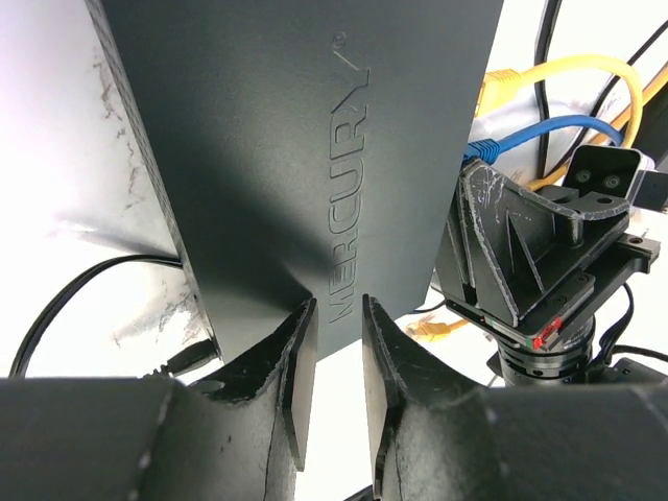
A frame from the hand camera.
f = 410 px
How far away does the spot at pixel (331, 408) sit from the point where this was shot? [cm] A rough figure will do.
Roughly 32 cm.

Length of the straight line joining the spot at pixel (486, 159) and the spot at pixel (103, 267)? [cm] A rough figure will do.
Roughly 16 cm.

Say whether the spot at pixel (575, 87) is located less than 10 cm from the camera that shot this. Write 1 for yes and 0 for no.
0

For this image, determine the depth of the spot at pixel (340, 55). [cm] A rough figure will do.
Roughly 9 cm.

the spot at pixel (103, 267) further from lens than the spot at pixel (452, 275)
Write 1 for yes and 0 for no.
0

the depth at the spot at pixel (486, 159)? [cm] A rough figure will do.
Roughly 19 cm.

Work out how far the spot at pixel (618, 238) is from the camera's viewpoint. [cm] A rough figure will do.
Roughly 22 cm.

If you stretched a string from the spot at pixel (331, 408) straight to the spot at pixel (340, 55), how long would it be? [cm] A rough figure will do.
Roughly 28 cm.

